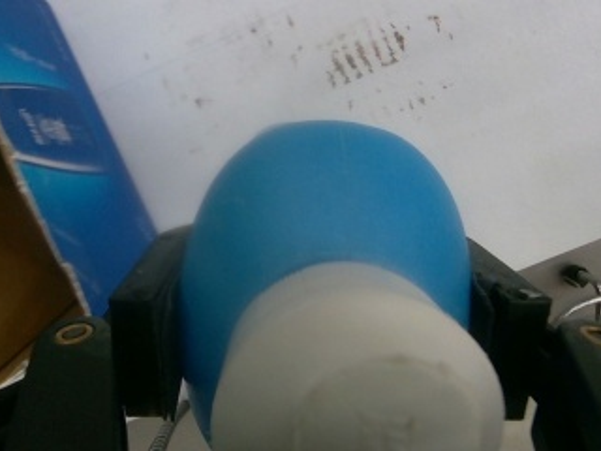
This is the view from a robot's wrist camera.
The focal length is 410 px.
How far away does pixel (577, 307) sit from the point where this was shot? Roughly is fine. Answer: approximately 104 centimetres
How far away does pixel (412, 389) sit from the point where this was shot? Roughly is fine. Answer: approximately 5 centimetres
How far away does pixel (181, 136) sit from the point where this was shot? Roughly is fine. Answer: approximately 36 centimetres
How far away does pixel (200, 59) sit from the point where this was shot? Roughly is fine. Answer: approximately 34 centimetres
How far away does pixel (277, 57) sit from the point where this was shot? Roughly is fine. Answer: approximately 35 centimetres
How far away does pixel (513, 284) sit from the point where this was shot? Roughly is fine. Answer: approximately 8 centimetres
I want to know how far pixel (59, 311) is from the camera. Roughly is fine. Answer: approximately 33 centimetres
What is the Euclidean distance between pixel (513, 284) and pixel (577, 307)? Roughly is fine. Answer: approximately 116 centimetres
